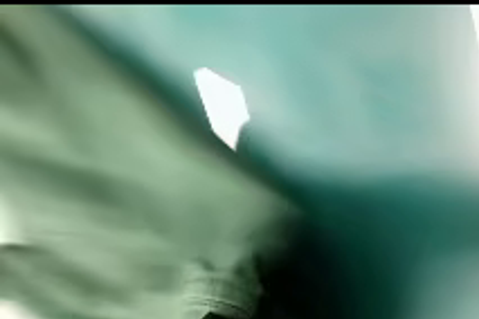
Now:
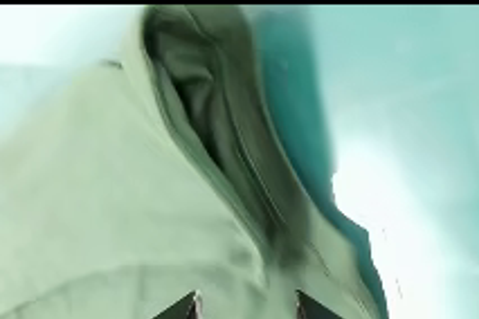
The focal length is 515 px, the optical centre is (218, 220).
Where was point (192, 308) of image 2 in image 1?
on the gripper
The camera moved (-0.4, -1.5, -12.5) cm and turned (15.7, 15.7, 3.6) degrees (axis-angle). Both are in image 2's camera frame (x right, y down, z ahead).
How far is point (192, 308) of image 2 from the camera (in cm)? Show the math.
Match in image 1: it moves with the camera, so can't triangulate
Depth by eye ≈ 15.1 cm
